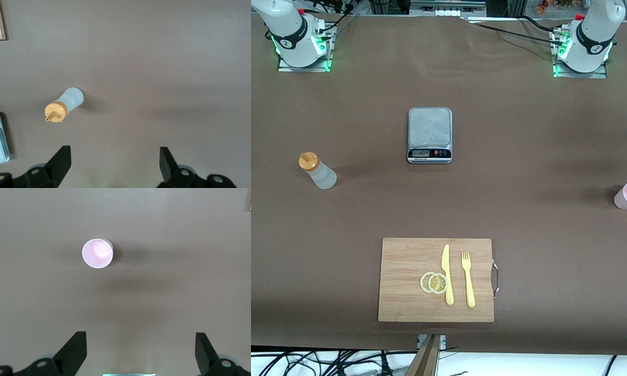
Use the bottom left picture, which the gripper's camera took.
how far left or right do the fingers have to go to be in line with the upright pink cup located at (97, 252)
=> Left: 15.5 cm
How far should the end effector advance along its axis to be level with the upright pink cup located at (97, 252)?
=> 38.4 cm
